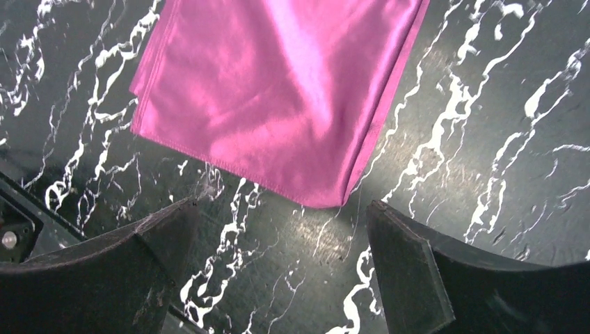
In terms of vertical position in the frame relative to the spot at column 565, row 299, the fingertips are further up.
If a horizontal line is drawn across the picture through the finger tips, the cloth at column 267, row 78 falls above it.
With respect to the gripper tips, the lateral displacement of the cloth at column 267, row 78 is 0.7 in left.
